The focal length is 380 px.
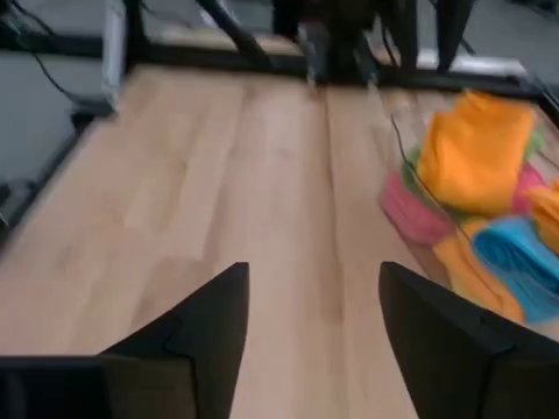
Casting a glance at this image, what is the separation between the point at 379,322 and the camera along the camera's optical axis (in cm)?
34.5

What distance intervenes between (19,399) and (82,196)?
1.462ft

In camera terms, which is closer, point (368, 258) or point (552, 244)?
point (552, 244)

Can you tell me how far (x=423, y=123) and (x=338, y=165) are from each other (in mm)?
194

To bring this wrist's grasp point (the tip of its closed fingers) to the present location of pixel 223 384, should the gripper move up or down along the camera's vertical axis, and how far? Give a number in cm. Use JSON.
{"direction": "down", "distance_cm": 1.9}

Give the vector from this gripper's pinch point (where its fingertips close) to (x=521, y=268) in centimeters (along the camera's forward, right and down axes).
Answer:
(17.8, 17.4, 2.6)

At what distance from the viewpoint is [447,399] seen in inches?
2.90

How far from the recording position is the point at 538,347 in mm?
60

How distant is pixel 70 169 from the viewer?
0.465m

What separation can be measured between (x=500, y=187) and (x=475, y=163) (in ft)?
0.100

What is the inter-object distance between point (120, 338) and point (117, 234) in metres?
0.120

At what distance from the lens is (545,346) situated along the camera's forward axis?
2.40 inches

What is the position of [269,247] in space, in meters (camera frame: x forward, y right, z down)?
(0.399, -0.010, 0.040)

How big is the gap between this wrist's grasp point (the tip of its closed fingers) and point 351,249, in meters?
0.304

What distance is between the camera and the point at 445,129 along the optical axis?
1.162ft

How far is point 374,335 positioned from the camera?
33.6cm

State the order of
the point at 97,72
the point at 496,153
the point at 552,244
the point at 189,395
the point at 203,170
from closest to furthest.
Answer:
the point at 189,395 → the point at 552,244 → the point at 496,153 → the point at 203,170 → the point at 97,72

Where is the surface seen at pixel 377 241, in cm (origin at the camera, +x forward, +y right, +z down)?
(41.6, 10.9, 3.5)

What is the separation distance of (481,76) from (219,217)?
0.598 meters

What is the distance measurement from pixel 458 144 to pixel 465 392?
0.325 meters

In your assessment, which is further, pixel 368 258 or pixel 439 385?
pixel 368 258

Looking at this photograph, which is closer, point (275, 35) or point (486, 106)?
point (486, 106)

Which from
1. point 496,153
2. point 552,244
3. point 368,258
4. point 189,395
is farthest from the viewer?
point 368,258

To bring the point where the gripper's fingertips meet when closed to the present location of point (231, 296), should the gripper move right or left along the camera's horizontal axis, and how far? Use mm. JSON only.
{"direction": "left", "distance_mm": 23}

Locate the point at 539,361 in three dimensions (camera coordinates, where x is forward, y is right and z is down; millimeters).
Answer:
(55, 39, 23)

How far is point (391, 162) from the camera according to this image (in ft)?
1.708

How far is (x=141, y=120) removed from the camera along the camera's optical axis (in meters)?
0.554
